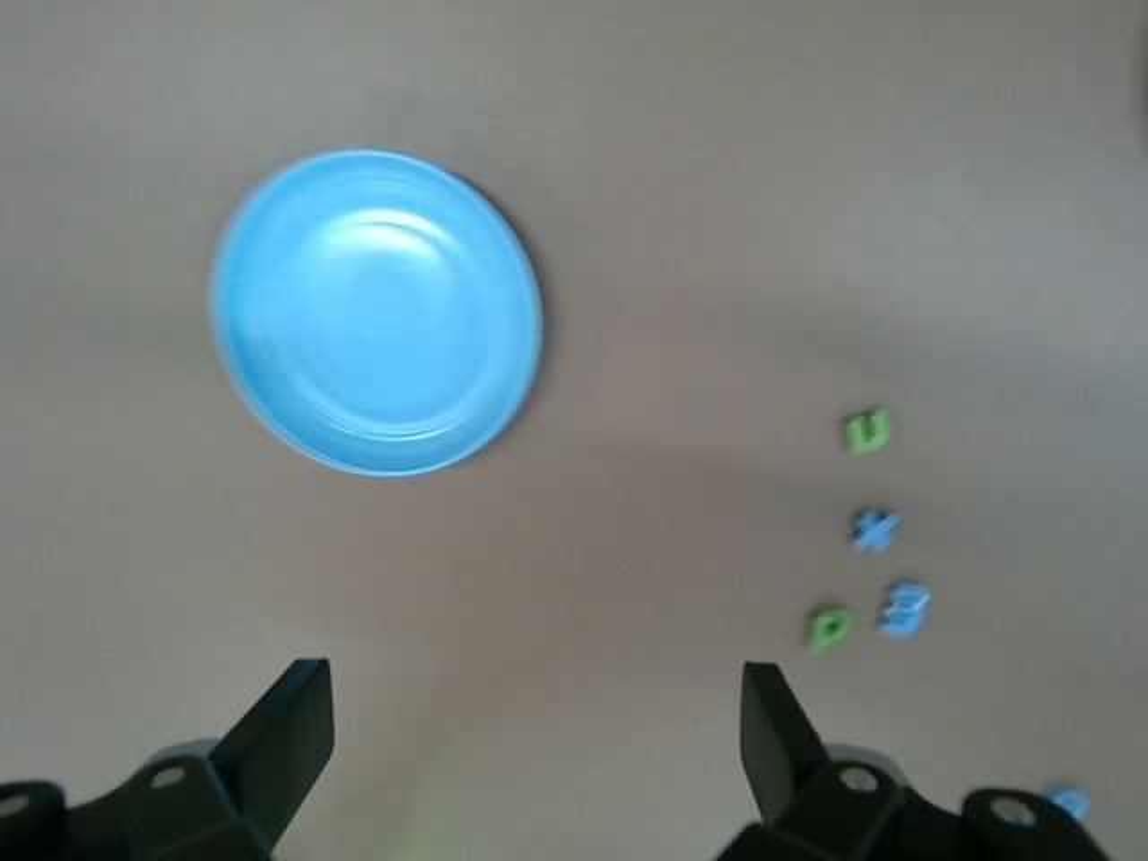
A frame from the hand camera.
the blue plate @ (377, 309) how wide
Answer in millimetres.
203

